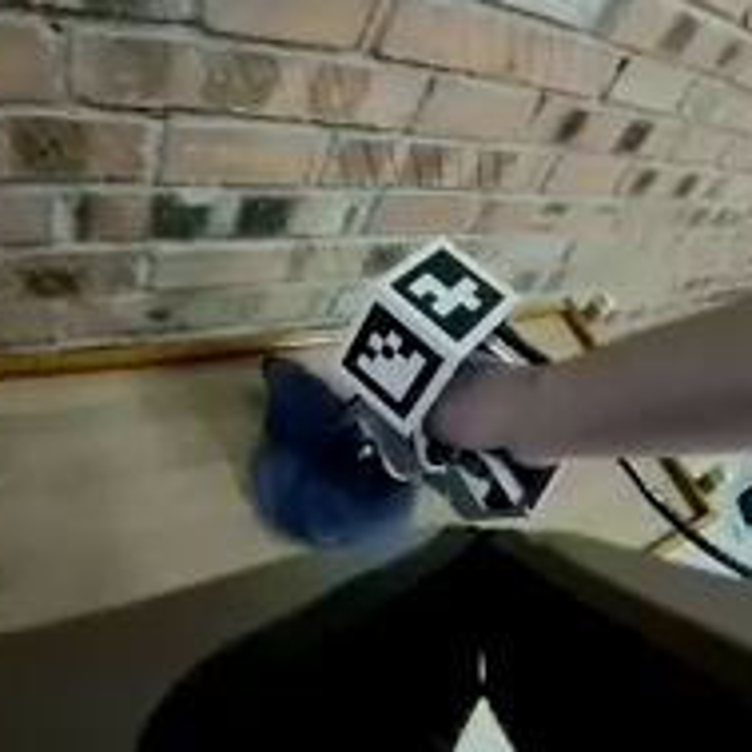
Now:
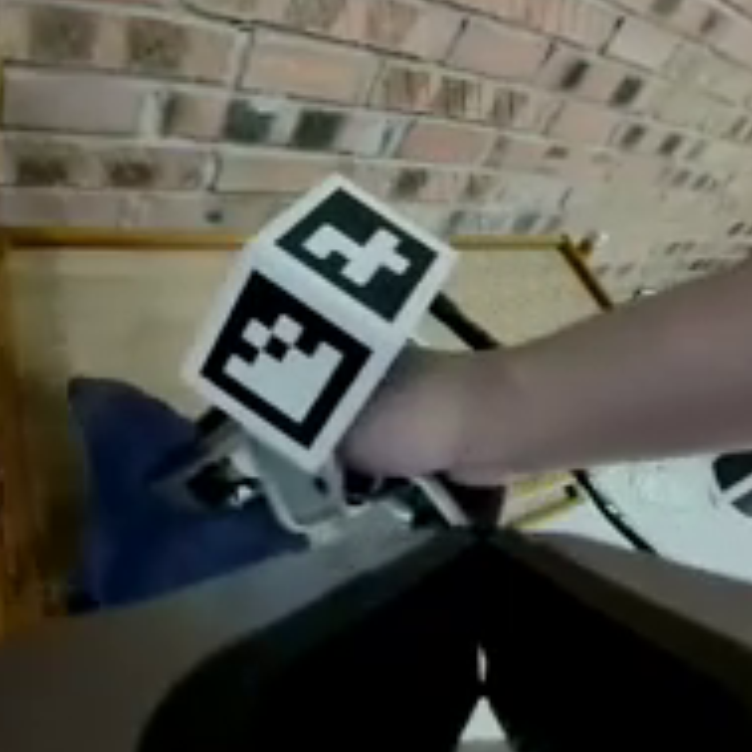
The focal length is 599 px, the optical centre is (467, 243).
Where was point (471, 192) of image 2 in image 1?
hidden
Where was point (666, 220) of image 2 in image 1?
[683, 259]
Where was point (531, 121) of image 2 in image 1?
[522, 180]
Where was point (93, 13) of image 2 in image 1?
out of view
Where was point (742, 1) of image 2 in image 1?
out of view
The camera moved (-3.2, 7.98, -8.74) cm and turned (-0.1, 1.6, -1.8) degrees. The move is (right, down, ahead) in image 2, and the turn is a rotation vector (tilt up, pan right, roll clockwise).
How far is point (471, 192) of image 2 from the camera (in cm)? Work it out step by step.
Same point in image 1: hidden, so can't triangulate
Depth by eye ≈ 73.9 cm
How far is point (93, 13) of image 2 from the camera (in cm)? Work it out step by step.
Same point in image 1: out of view, so can't triangulate
Depth by eye ≈ 36.7 cm
